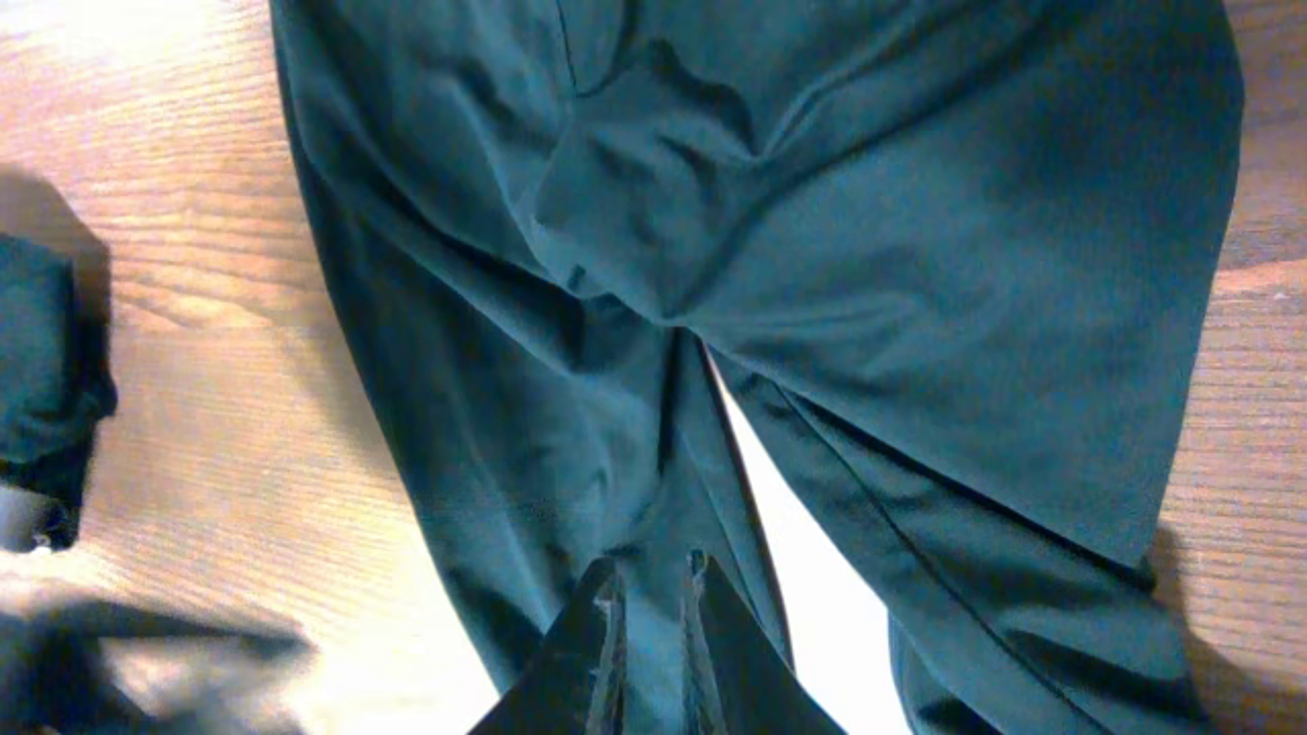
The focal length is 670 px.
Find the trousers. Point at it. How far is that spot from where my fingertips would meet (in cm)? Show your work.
Where the fingertips would meet: at (645, 607), depth ≈ 9.5 cm
Trousers: at (879, 201), depth ≈ 22.0 cm
Ahead = object depth - fingertip depth = 22.0 - 9.5 = 12.5 cm
Right of the fingertips ≈ 7.7 cm
Down from the fingertips ≈ -8.9 cm
Total distance = √(ahead² + right² + down²) = √(12.5² + 7.7² + (-8.9)²) = 17.2 cm
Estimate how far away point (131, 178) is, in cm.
41.0
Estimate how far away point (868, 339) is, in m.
0.23
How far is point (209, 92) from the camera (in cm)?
37.3
